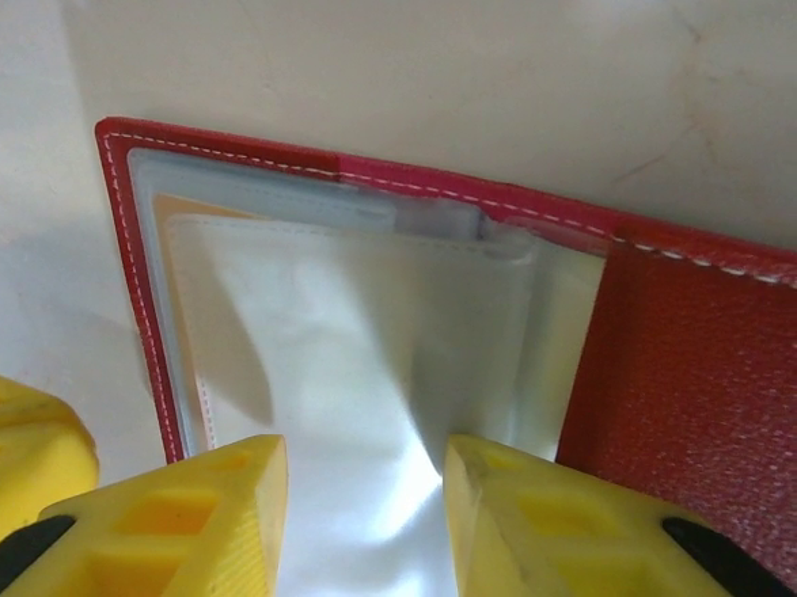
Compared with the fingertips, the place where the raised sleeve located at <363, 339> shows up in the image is higher.
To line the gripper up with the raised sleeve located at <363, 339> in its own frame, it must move 2 cm up.
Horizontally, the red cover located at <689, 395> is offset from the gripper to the right.
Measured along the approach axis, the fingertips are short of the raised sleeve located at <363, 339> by 1 cm.
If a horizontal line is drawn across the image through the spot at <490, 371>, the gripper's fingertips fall below it.
